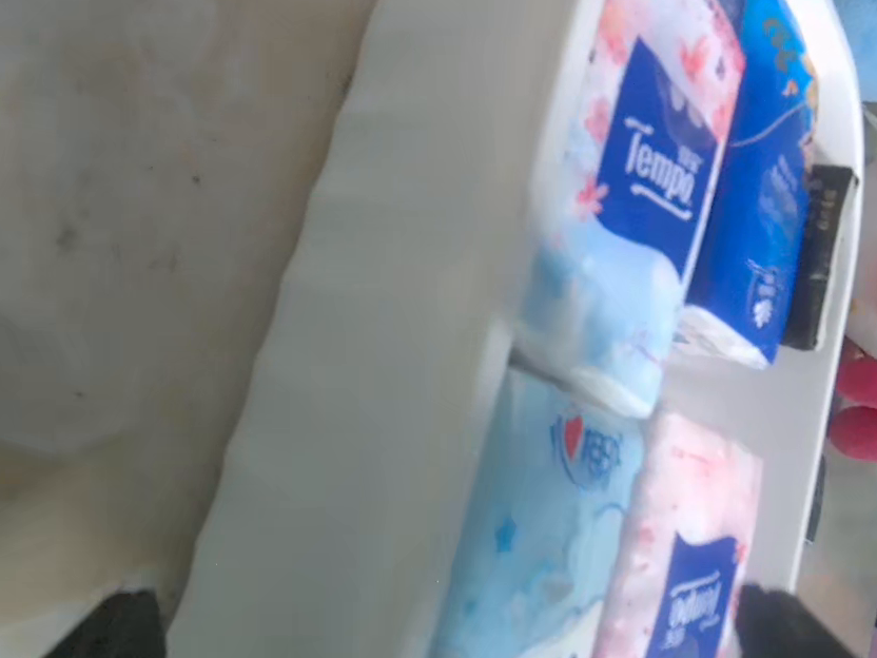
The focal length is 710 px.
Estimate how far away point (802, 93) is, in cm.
15.9
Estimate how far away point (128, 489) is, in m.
0.121
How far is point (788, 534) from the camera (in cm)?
19.8
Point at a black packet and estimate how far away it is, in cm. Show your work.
Position in the image: (823, 259)
Edges: (804, 350), (832, 164)
Span in the image = sqrt((832 - 804)^2 + (350 - 164)^2) = 188 px
Real span: about 4.5 cm
Depth = focal length * real span / span in the image = 710 * 4.5 / 188 = 17.0 cm
